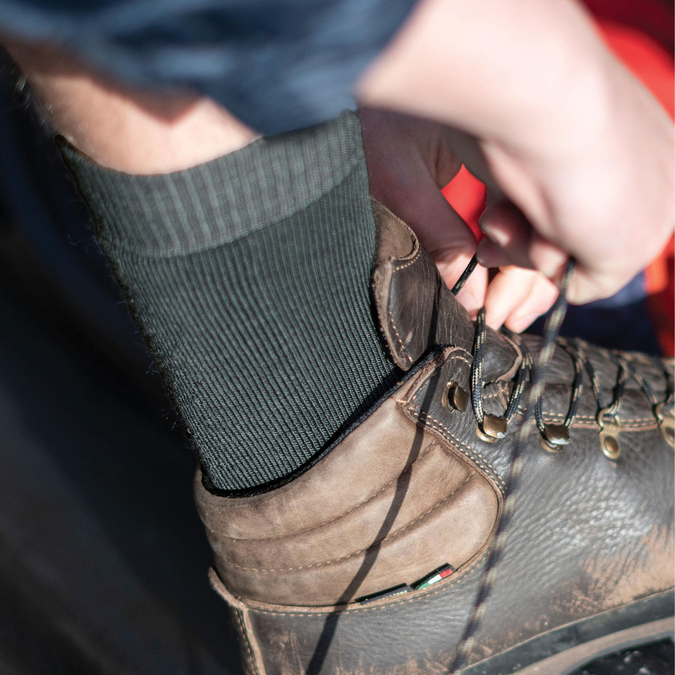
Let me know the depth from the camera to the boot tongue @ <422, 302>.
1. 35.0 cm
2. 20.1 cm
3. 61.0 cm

1

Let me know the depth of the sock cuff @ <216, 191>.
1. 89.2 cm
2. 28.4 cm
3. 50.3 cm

2

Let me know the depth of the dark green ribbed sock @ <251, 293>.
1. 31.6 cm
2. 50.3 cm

1

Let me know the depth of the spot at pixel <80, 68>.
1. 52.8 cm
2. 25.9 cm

2

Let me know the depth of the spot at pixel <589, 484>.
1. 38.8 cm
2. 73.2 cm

1

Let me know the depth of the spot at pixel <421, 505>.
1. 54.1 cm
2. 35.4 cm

2

